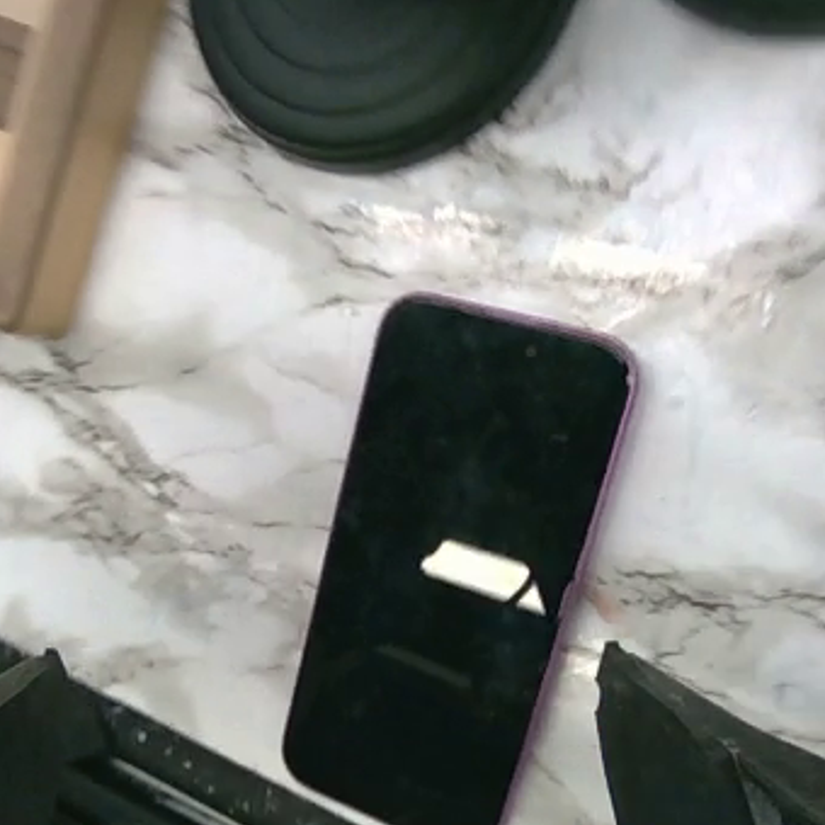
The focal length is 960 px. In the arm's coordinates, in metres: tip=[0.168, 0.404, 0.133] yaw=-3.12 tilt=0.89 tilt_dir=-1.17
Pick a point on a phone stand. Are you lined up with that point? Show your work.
Phone stand: pixel (355, 66)
Going straight down, the gripper lands at: (523, 603)
Offset right in the picture ≈ -0.041 m
Offset up in the picture ≈ 0.140 m
Picture right, in the arm's axes = (cos(yaw), sin(yaw)) = (cos(-3.12), sin(-3.12)) = (-1.000, -0.022)
Picture up, in the arm's axes = (-sin(yaw), cos(yaw)) = (0.022, -1.000)
Move = offset right × picture right + offset up × picture up = -0.041 × (-1.000, -0.022) + 0.140 × (0.022, -1.000) = (0.044, -0.139) m
Target = tip + move = (0.168, 0.404) + (0.044, -0.139) = (0.212, 0.265) m
Distance to move = √(0.044² + (-0.139)²) = 0.146 m
Lined up (within 0.02 m)? 0.146 ≥ 0.02, so no
